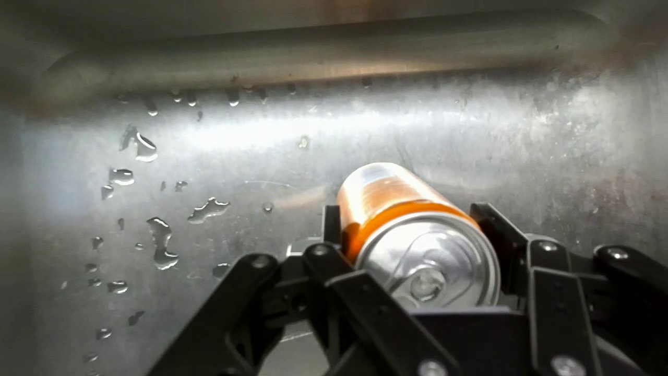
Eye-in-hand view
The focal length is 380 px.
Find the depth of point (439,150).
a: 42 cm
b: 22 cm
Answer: b
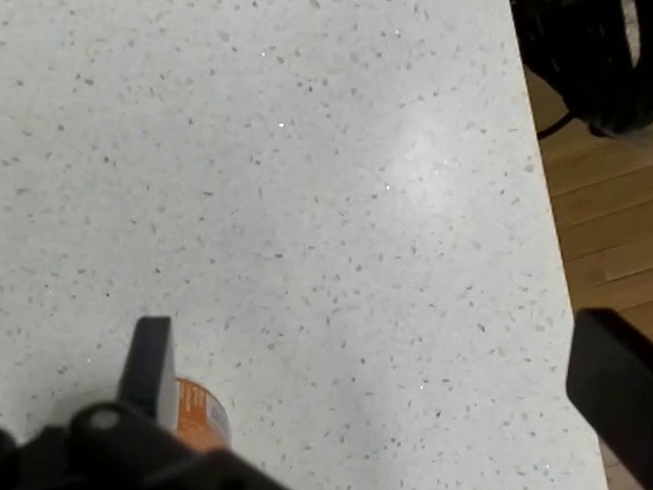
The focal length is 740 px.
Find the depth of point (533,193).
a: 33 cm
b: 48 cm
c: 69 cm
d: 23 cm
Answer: a
